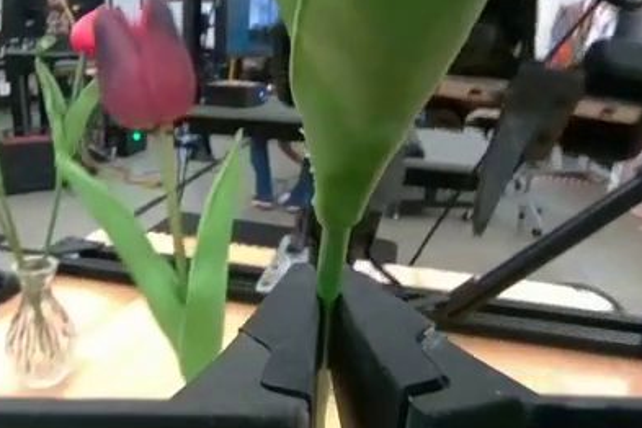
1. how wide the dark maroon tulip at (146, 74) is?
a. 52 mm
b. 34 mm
b
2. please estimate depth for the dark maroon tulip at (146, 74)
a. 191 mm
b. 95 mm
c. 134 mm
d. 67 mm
a
